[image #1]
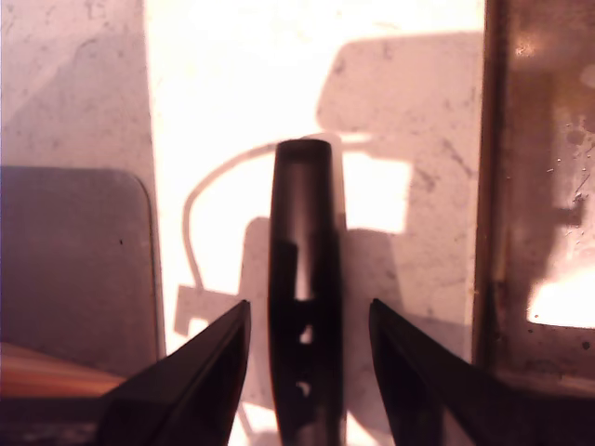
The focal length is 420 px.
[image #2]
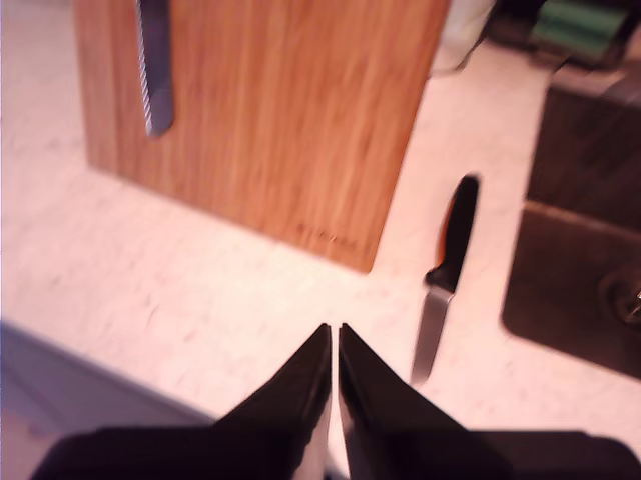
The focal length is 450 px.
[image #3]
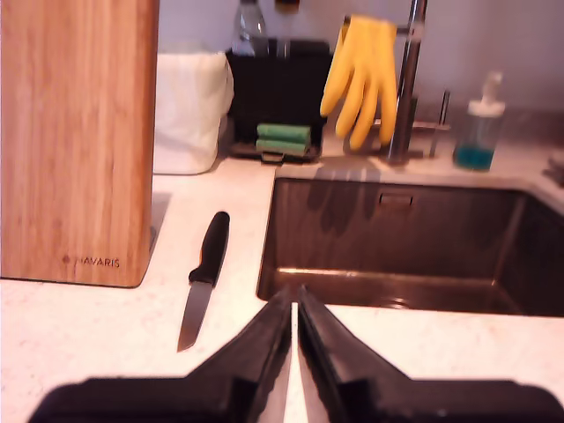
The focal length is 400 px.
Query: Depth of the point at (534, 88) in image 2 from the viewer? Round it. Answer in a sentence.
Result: The point at (534, 88) in image 2 appears at a camera distance of 54 cm.
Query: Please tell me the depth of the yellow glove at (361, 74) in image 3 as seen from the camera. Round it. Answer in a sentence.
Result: The scene depth at the yellow glove at (361, 74) in image 3 is 56 cm.
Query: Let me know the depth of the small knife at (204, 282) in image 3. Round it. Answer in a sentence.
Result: The distance between the camera and the small knife at (204, 282) in image 3 comes out to 35 cm.
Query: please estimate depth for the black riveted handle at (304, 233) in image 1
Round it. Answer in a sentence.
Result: The distance between the lens and the black riveted handle at (304, 233) in image 1 is 12 cm.
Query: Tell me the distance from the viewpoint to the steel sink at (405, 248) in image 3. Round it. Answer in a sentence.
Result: The scene depth at the steel sink at (405, 248) in image 3 is 75 cm.
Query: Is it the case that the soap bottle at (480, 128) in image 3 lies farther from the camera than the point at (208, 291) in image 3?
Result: Yes.
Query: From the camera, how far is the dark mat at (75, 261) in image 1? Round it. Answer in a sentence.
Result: The dark mat at (75, 261) in image 1 has a depth from the camera of 19 cm.
